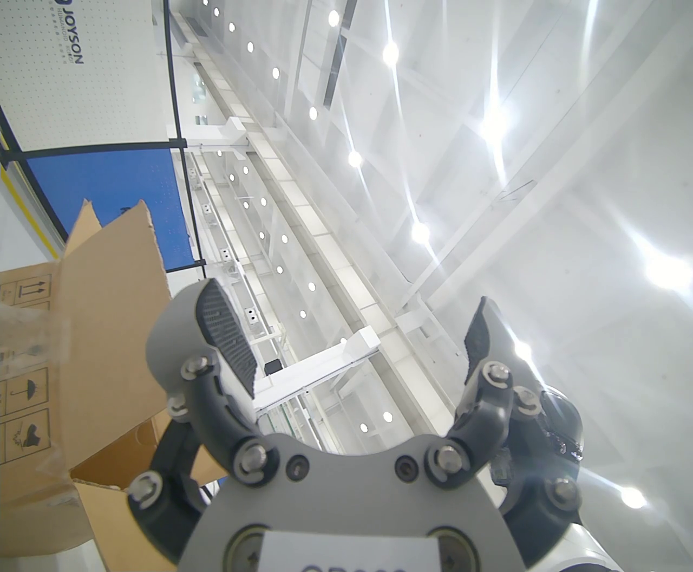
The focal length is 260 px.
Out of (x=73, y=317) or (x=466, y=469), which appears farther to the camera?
(x=73, y=317)

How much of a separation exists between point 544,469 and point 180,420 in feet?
0.342

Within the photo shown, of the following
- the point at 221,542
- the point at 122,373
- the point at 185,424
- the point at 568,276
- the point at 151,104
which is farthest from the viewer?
the point at 568,276

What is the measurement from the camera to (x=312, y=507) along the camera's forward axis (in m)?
0.053

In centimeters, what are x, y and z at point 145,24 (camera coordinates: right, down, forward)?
(-124.2, -156.0, 136.9)

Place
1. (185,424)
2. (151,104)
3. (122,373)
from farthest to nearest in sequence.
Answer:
(151,104) > (122,373) > (185,424)

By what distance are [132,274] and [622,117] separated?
2915 millimetres

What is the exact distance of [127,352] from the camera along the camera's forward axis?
0.688 ft

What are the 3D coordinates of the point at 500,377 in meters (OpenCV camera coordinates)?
(0.044, 0.027, 0.076)

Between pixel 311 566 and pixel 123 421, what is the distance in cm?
23.2

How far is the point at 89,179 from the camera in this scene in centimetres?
179.0

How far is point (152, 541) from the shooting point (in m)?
0.058

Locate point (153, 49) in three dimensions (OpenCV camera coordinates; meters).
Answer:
(-1.252, -1.473, 1.471)

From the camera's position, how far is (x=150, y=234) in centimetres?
26.0

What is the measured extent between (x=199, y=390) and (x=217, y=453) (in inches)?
0.70

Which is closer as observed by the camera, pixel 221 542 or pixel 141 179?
pixel 221 542

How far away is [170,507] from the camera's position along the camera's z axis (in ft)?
0.207

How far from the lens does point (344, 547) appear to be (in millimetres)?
45

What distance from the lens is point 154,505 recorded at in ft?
0.201

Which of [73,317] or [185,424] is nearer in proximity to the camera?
[185,424]

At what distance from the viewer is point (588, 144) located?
1927 mm

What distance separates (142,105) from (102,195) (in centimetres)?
78.7

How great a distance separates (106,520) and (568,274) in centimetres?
310.2
